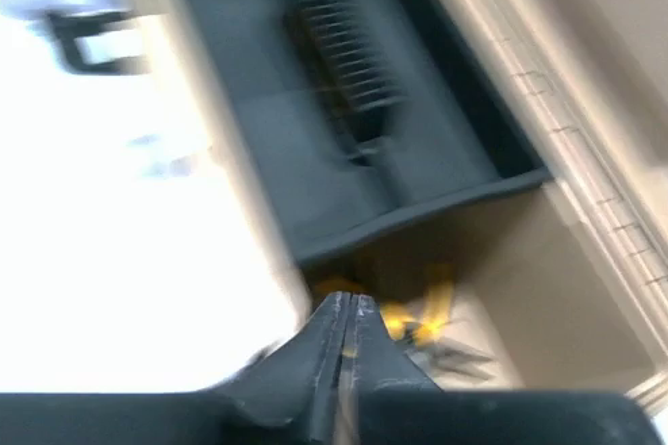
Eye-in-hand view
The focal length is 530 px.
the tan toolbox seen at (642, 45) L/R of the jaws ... right
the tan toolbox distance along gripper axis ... 0.228 m
